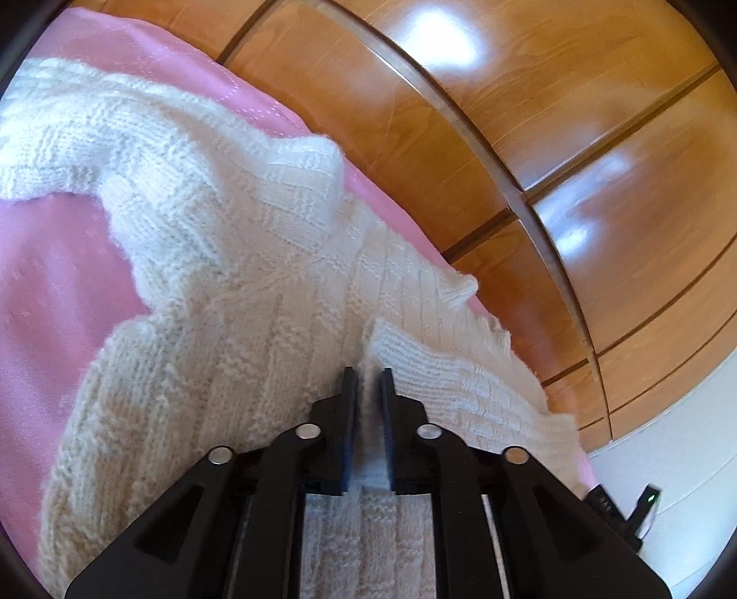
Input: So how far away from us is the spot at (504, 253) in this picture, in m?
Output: approximately 0.359 metres
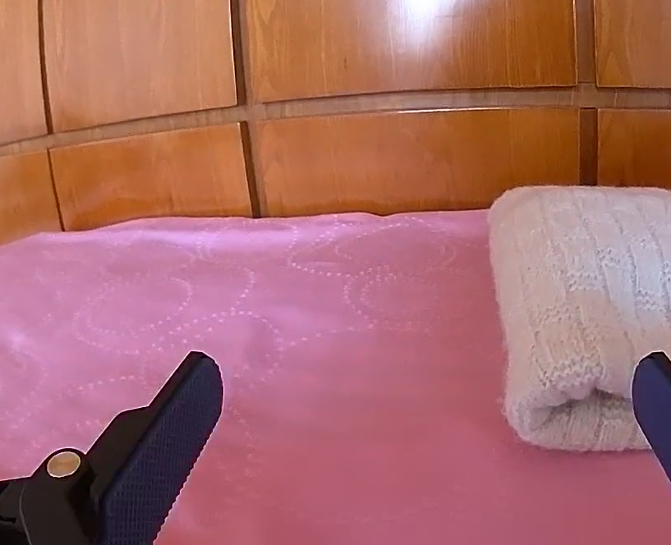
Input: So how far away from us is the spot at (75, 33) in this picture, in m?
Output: approximately 0.616 metres
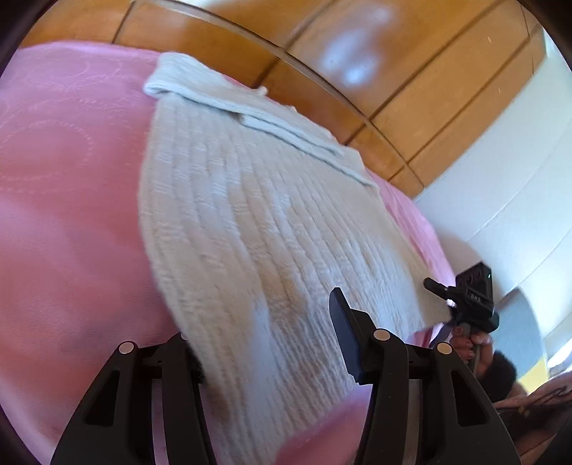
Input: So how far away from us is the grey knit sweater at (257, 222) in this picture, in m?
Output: approximately 0.165 metres
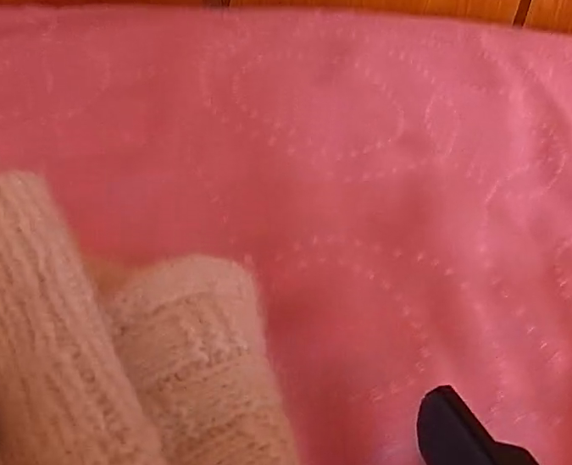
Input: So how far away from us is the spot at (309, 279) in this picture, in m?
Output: approximately 0.171 metres
